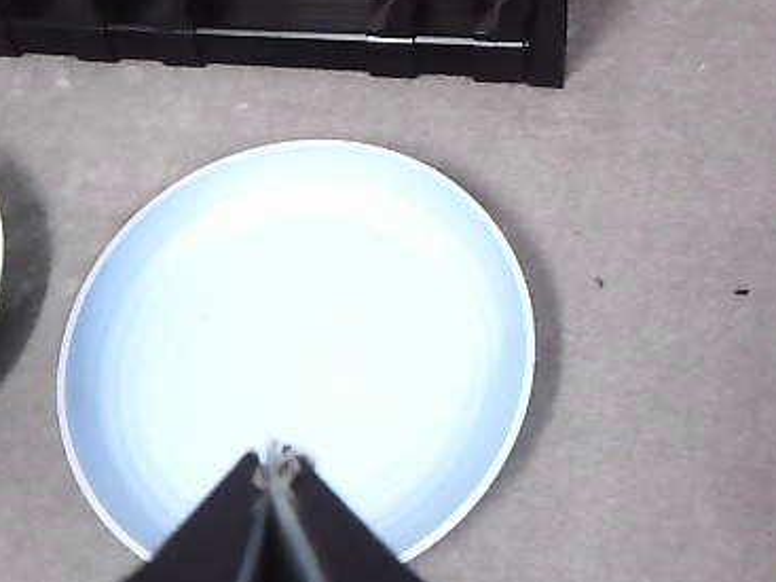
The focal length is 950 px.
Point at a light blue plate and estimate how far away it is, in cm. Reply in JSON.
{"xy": [318, 297], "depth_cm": 42.3}
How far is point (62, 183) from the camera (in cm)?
48.7
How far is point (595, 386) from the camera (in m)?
0.376
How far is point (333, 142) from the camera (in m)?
0.438
